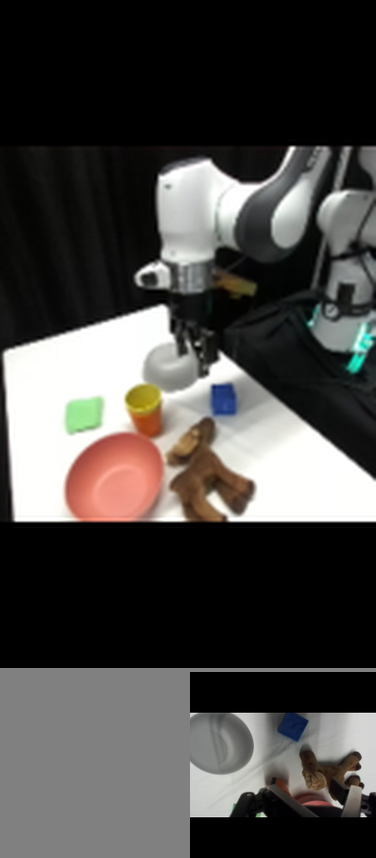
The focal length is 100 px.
farther from lens, the toy at (327,771) or the pink bowl at (310,797): the pink bowl
farther from lens, the blue cube at (292,726) or the surface at (304,735): the surface at (304,735)
farther from lens, the surface at (285,778) or the surface at (312,781): the surface at (285,778)
farther from lens, the surface at (221,784) or the surface at (221,728): the surface at (221,784)
